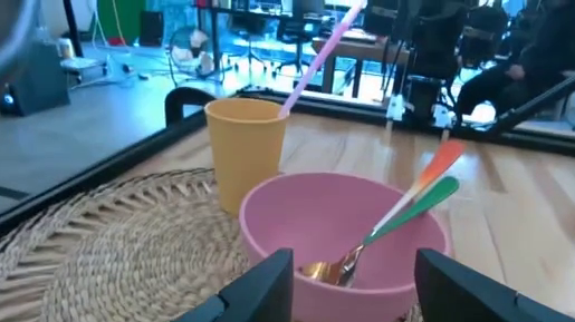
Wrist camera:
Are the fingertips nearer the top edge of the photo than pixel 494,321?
yes

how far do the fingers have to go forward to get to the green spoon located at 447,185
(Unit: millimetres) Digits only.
180

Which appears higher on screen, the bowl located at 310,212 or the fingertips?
the bowl located at 310,212

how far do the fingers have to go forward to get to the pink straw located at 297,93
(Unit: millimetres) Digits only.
265

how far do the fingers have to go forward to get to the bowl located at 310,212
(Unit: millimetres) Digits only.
204

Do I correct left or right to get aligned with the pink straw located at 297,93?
left

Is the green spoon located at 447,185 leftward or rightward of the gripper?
right

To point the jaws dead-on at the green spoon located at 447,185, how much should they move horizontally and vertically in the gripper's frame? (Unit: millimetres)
right: 87 / down: 29

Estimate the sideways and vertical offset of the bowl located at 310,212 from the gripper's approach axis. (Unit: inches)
left: 0.9 / down: 2.4

